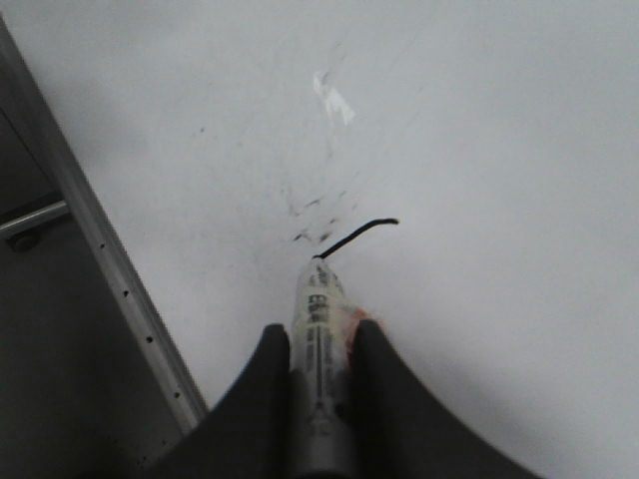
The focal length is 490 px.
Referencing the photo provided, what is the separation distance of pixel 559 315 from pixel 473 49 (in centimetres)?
9.5

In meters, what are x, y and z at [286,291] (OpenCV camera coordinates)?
(-0.016, 0.027, 0.210)

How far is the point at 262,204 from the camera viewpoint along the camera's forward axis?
0.717 ft

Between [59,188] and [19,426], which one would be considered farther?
[19,426]

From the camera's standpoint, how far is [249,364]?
0.305ft

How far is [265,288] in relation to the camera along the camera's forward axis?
21.6 centimetres

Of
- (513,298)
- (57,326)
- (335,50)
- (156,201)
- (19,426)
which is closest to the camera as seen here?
(513,298)

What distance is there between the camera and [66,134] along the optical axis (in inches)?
11.82

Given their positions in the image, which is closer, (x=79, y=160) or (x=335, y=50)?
(x=335, y=50)

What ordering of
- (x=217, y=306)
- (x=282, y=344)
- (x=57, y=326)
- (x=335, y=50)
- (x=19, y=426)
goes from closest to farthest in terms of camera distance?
(x=282, y=344) → (x=335, y=50) → (x=217, y=306) → (x=19, y=426) → (x=57, y=326)

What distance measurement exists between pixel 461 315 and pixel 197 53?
6.99 inches

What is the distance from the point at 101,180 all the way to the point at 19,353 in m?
1.024

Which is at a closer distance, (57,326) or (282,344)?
(282,344)

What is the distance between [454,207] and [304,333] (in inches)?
3.65

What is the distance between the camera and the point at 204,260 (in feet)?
0.770

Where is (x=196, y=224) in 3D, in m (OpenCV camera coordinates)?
(-0.062, -0.002, 0.239)

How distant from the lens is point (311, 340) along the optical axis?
10.1 centimetres

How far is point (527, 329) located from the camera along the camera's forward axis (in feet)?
0.527

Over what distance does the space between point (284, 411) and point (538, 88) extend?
5.32 inches

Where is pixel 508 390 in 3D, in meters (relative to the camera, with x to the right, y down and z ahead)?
(0.061, 0.053, 0.163)

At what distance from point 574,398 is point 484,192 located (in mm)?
71

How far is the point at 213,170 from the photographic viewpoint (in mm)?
235

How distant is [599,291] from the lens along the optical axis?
0.151m
